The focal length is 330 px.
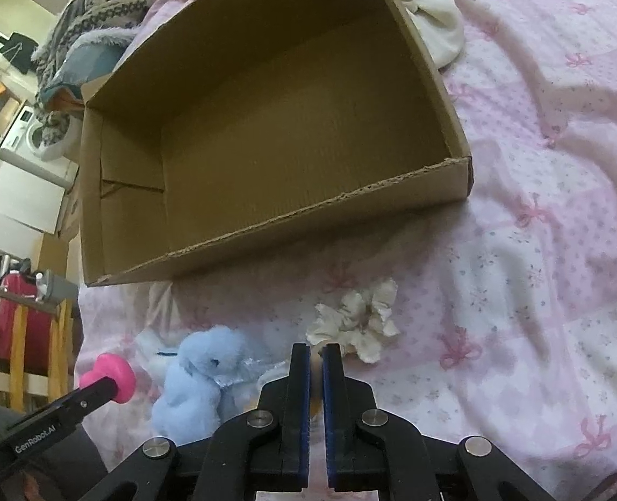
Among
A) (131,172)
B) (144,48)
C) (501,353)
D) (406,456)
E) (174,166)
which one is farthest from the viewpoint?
(174,166)

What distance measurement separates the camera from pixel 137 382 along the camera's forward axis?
28.4cm

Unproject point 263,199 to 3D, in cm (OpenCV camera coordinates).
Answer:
(-3.7, -4.2, 26.5)

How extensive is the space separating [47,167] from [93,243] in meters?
2.881

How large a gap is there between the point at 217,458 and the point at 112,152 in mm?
310

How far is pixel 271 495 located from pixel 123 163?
0.314 meters

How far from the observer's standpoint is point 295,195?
25.2 cm

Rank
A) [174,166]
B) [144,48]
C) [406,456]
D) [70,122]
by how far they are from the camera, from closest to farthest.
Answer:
[406,456]
[144,48]
[174,166]
[70,122]

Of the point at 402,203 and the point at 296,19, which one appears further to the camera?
the point at 296,19

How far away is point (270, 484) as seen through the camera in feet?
0.207

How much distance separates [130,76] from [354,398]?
0.304 meters

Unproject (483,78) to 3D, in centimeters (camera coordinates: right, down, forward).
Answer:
(14.3, -14.5, 21.9)

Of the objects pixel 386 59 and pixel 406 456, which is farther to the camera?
pixel 386 59

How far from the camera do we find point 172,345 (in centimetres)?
27.0

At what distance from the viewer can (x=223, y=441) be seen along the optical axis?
0.068 meters

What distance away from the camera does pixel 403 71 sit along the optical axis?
0.214 meters

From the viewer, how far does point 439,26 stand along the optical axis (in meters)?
0.233

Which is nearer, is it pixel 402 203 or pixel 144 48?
pixel 402 203

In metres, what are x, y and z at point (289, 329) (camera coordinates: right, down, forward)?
(-0.013, 0.054, 0.221)

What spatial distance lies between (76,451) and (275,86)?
45.7 centimetres

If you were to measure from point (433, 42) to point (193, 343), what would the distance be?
29.3cm

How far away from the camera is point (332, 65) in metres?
0.242

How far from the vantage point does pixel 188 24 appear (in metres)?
0.201
